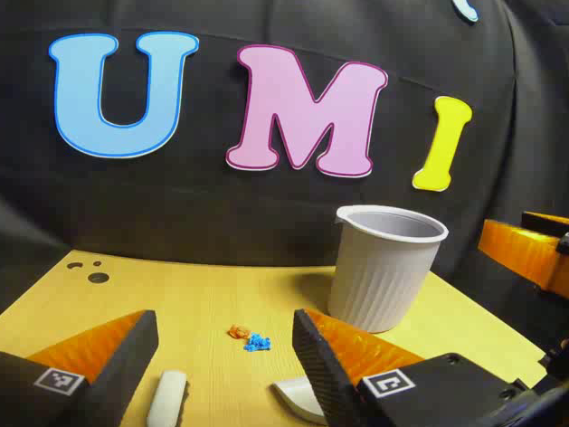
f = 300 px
[request] ok so the desk near (x=204, y=287) and the trash near (x=253, y=341), which one is further away from the camera in this shot
A. the trash B. the desk
[reply] B. the desk
[request] Which is the more distant of the bin near (x=384, y=267) and point (x=340, y=376)?
A. point (x=340, y=376) B. the bin near (x=384, y=267)
[reply] B. the bin near (x=384, y=267)
[request] Is it point (x=133, y=166) or point (x=308, y=333) that's farther from the camera?
A. point (x=133, y=166) B. point (x=308, y=333)
[reply] A. point (x=133, y=166)
[request] From the camera's point of view, which is nearer: point (x=303, y=183) or point (x=96, y=350)?
A. point (x=96, y=350) B. point (x=303, y=183)
[reply] A. point (x=96, y=350)
[request] In this picture, how far from the camera is point (x=357, y=256)?
A. 50.3 centimeters B. 25.7 centimeters C. 13.2 centimeters D. 98.1 centimeters
[reply] A. 50.3 centimeters
[request] Say the depth of point (x=422, y=63).
A. 32.2 centimeters B. 112.6 centimeters C. 60.2 centimeters D. 210.7 centimeters
[reply] C. 60.2 centimeters
